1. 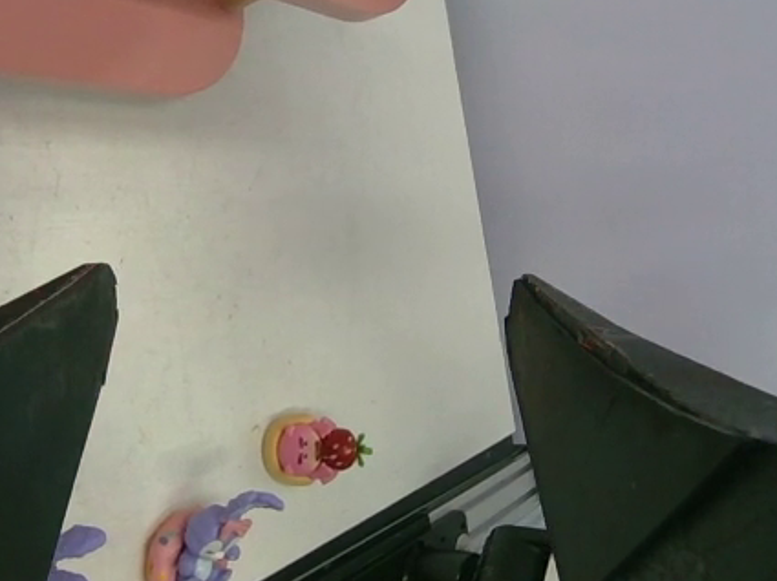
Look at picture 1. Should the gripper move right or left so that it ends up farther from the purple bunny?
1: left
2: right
2
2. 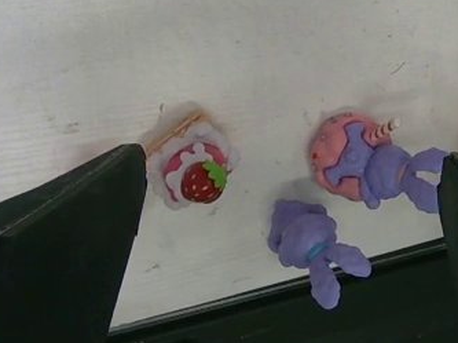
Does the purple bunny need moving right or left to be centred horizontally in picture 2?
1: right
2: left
2
